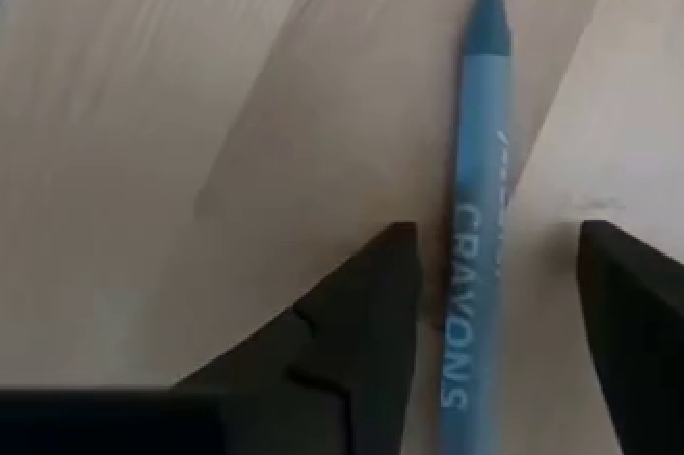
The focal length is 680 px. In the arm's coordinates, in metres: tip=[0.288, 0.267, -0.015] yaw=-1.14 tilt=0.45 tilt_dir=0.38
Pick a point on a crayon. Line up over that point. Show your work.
Crayon: at (475, 206)
Spot straight below the gripper: (494, 249)
Error right in the image ~ -0.004 m
Error up in the image ~ 0.007 m
Image right, in the arm's axes = (cos(yaw), sin(yaw)) = (cos(-1.14), sin(-1.14)) = (0.418, -0.909)
Image up, in the arm's axes = (-sin(yaw), cos(yaw)) = (0.909, 0.418)
Move = error right * image right + error up * image up = -0.004 * (0.418, -0.909) + 0.007 * (0.909, 0.418) = (0.005, 0.007) m
Target = tip + move = (0.288, 0.267) + (0.005, 0.007) = (0.293, 0.274) m
Length of the move = sqrt(0.005**2 + 0.007**2) = 0.009 m
Already lined up (within 0.02 m)? 0.009 < 0.02, so yes
